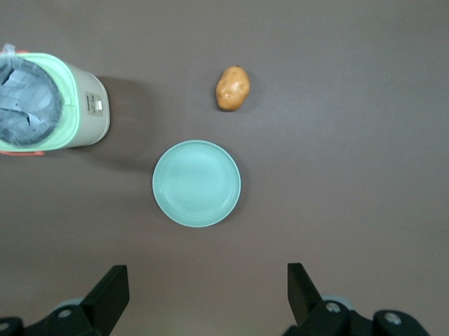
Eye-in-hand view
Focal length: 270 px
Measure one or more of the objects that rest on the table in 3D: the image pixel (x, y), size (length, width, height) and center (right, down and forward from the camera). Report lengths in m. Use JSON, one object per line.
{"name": "turquoise plate", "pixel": [196, 183], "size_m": [0.194, 0.194, 0.018], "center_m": [-0.063, 0.036, 0.622]}

